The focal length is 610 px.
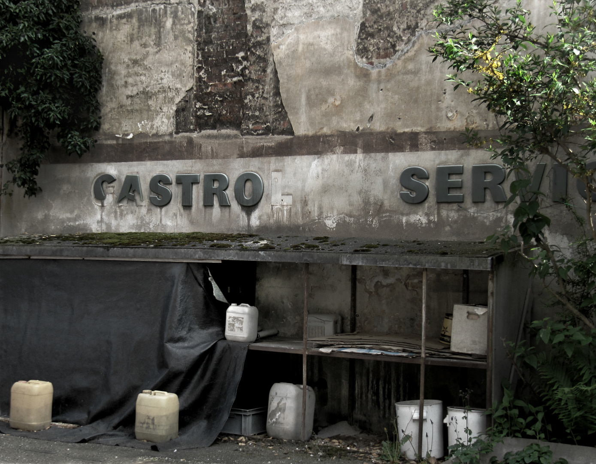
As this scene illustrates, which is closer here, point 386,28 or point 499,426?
point 499,426

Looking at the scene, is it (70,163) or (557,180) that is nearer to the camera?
(557,180)

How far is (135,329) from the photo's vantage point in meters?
7.79

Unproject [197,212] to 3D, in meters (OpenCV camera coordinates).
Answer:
(-1.57, -0.30, 9.51)

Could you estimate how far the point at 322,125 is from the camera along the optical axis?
8.91m

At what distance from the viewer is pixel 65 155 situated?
33.9 feet

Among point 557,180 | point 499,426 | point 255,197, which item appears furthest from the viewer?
point 255,197

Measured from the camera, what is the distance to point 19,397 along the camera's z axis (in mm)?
7633

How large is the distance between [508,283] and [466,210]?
141cm

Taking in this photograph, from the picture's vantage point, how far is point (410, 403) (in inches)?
277

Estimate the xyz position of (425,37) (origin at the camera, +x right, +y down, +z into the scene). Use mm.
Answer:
(1744, -2666, 8391)

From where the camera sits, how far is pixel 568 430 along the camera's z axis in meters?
5.95

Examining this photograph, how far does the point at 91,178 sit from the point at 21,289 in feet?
8.03

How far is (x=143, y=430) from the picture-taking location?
716cm

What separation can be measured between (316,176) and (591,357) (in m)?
4.38

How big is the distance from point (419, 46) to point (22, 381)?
6.88m

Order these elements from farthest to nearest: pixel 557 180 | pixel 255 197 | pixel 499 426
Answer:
1. pixel 255 197
2. pixel 557 180
3. pixel 499 426

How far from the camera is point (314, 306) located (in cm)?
880

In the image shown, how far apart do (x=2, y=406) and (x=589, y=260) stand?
7.48 metres

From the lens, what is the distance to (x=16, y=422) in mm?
7645

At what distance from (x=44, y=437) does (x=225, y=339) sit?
242 centimetres

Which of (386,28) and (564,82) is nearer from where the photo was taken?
(564,82)

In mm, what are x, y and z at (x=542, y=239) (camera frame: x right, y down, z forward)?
(2686, 87, 6723)
